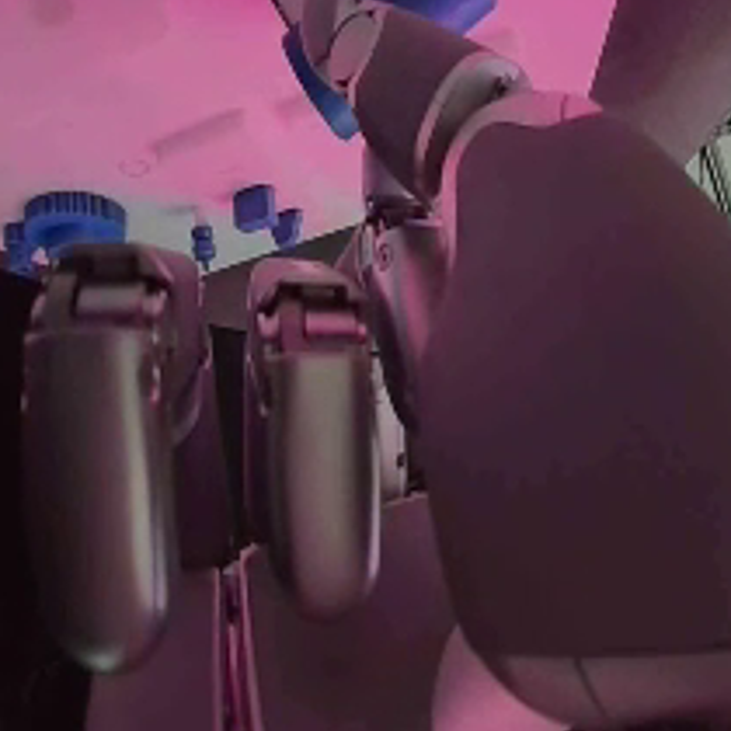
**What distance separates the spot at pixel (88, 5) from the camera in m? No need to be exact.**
0.12 m.

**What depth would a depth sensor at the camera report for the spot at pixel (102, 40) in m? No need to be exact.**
0.14 m.

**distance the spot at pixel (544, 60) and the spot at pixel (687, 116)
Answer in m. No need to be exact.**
0.20 m.

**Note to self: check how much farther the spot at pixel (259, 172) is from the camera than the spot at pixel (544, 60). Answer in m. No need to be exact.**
0.05 m.

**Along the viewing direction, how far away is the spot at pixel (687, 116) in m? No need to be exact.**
0.29 m.

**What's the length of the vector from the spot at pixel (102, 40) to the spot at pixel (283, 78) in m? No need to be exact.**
0.07 m.

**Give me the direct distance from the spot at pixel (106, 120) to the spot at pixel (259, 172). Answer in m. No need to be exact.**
0.09 m.

